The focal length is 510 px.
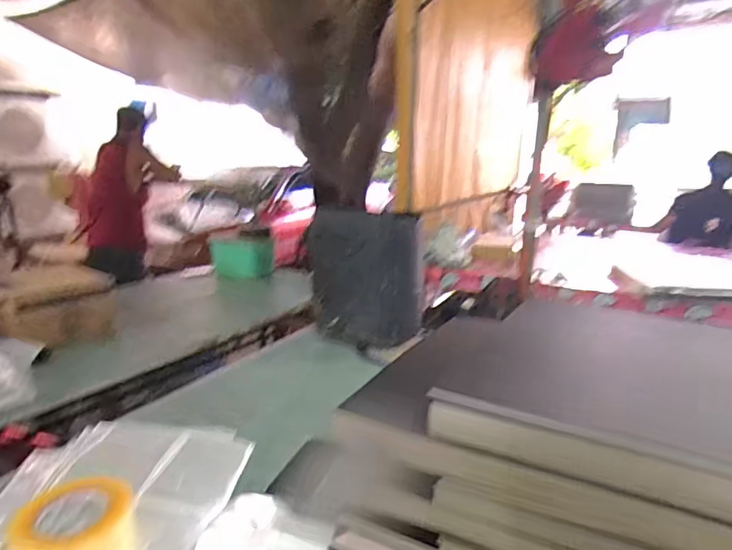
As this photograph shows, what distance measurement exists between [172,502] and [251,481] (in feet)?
1.068

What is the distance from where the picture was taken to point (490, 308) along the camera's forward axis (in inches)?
79.08

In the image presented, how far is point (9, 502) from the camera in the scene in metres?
0.789

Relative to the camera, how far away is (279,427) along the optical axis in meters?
1.134

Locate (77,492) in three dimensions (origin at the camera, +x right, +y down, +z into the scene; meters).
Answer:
(-0.387, 0.292, 0.684)

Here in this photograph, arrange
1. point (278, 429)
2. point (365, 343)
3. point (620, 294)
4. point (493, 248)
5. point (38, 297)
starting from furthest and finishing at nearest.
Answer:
point (493, 248)
point (620, 294)
point (38, 297)
point (365, 343)
point (278, 429)

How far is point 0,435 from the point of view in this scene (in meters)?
1.486

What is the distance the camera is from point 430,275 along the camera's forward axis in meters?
2.612

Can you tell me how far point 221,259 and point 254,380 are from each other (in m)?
1.814

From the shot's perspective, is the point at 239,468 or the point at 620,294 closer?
the point at 239,468

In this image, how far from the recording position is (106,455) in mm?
826

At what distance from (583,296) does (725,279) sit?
697 millimetres

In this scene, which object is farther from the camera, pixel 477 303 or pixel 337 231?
pixel 477 303

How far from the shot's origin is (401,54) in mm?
2572

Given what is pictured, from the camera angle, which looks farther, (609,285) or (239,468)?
(609,285)

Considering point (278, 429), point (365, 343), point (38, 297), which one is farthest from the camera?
point (38, 297)

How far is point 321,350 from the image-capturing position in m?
1.331

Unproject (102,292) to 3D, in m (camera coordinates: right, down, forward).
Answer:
(-0.991, 0.066, 1.921)

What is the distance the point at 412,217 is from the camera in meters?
1.335

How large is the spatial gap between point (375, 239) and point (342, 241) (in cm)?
9.7

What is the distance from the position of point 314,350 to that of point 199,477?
53.5 cm

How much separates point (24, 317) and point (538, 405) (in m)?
1.776

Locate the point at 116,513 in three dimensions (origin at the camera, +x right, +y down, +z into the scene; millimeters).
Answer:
(-316, 302, 645)
